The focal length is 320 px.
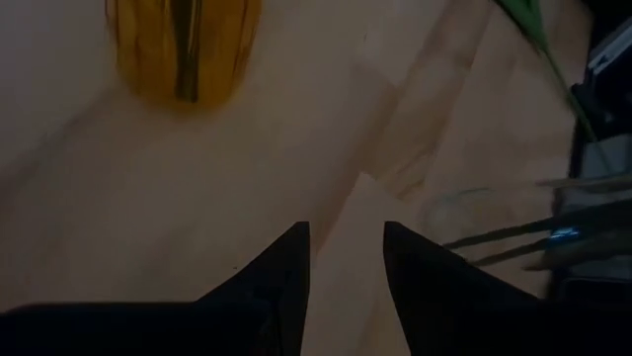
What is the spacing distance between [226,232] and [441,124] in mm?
188

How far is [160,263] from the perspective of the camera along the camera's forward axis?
0.152 meters

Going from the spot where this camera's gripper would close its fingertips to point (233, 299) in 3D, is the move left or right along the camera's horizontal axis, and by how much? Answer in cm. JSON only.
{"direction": "left", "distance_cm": 2.5}

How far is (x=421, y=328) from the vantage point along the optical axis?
0.247 feet

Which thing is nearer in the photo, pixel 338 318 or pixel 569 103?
pixel 338 318

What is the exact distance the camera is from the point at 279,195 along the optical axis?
18.6 centimetres

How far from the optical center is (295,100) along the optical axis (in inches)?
8.07

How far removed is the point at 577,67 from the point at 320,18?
1.147ft

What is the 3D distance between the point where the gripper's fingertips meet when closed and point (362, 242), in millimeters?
97

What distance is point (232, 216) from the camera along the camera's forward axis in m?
0.172

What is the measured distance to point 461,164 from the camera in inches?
10.12

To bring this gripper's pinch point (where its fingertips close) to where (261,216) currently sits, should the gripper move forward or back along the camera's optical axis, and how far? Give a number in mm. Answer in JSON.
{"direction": "forward", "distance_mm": 69}

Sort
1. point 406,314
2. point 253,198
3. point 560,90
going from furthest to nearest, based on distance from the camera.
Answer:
point 560,90
point 253,198
point 406,314

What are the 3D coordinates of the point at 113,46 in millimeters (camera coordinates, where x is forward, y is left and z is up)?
(166, 107, 70)

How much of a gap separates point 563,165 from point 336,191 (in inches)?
10.49

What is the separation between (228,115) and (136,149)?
0.169ft

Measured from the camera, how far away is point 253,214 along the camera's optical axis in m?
0.177

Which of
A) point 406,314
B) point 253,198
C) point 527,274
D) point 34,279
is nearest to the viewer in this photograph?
point 406,314

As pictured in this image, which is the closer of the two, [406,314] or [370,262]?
[406,314]

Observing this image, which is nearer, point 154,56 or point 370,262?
point 154,56

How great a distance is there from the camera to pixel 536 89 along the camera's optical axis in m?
0.333

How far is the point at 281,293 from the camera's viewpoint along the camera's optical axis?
63 millimetres

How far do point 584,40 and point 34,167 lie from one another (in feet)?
1.870

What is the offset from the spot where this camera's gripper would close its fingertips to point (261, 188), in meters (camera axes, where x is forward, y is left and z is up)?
(0.073, 0.042, 0.015)

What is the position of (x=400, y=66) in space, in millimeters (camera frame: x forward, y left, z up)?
(253, -65, 90)

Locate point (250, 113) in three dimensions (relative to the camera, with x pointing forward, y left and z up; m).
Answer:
(0.190, 0.040, 0.040)

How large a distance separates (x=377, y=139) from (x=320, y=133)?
1.75 inches
